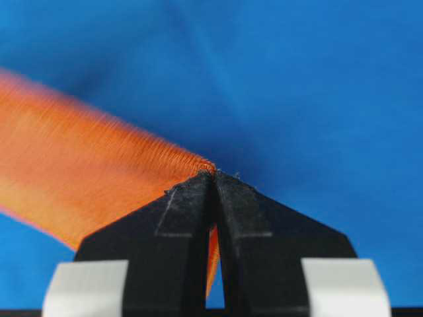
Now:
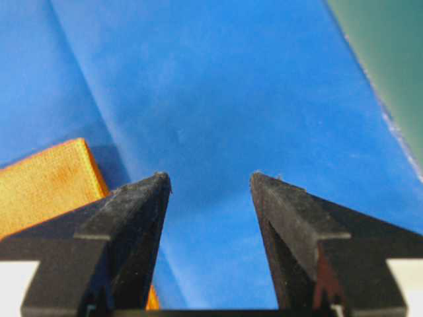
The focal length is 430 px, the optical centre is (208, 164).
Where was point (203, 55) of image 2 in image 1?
out of view
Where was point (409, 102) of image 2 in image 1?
out of view
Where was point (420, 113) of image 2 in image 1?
out of view
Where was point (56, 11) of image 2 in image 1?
out of view
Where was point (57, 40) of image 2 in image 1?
out of view
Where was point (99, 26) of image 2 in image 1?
out of view
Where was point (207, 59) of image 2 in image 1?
out of view
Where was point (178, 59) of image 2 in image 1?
out of view
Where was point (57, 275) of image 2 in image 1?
on the gripper
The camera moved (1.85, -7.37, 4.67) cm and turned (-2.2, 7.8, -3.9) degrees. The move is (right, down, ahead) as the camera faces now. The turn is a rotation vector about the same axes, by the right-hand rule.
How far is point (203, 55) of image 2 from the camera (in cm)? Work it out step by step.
Same point in image 1: out of view, so can't triangulate
Depth ≈ 27.5 cm
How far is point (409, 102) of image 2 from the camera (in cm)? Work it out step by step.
Same point in image 1: out of view, so can't triangulate
Depth ≈ 27.5 cm
